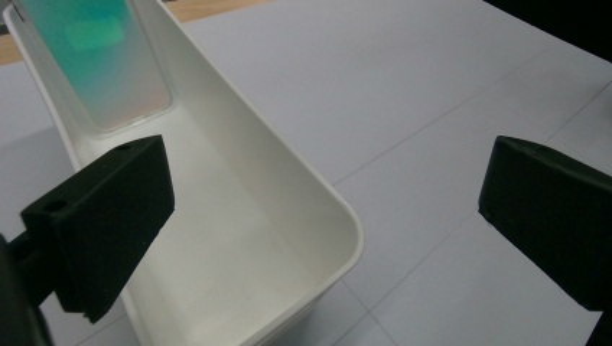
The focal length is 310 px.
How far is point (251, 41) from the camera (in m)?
0.394
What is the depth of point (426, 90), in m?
0.375
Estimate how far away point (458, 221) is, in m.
0.267
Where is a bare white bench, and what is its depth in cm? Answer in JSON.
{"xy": [433, 108], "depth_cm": 35.4}
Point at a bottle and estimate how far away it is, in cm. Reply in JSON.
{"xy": [108, 58], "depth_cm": 26.1}
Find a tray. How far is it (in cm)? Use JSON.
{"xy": [238, 238], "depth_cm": 23.2}
